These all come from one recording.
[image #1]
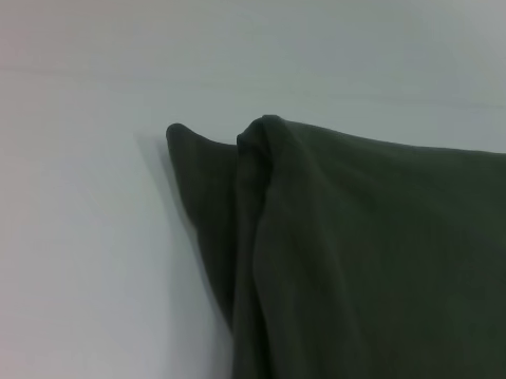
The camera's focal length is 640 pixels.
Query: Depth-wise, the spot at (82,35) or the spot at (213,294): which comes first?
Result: the spot at (213,294)
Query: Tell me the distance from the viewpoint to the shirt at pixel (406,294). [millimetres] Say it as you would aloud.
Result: two hundred ninety-nine millimetres
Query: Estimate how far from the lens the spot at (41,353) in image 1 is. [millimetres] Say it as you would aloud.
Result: two hundred twenty-five millimetres
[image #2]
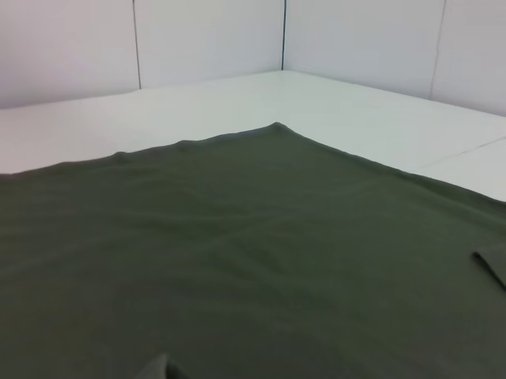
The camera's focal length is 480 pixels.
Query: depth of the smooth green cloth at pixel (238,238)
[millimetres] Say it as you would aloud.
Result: four hundred sixteen millimetres
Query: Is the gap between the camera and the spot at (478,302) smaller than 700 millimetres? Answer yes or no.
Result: yes
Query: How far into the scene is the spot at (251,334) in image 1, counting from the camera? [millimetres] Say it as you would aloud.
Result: two hundred fifty-six millimetres
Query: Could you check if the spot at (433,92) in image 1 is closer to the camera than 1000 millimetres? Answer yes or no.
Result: yes
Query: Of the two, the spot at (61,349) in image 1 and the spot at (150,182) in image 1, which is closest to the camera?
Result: the spot at (61,349) in image 1
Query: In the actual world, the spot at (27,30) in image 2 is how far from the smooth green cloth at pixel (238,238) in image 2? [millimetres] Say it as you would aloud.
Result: six hundred seven millimetres
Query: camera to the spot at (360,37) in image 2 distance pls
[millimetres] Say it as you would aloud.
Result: one thousand one millimetres
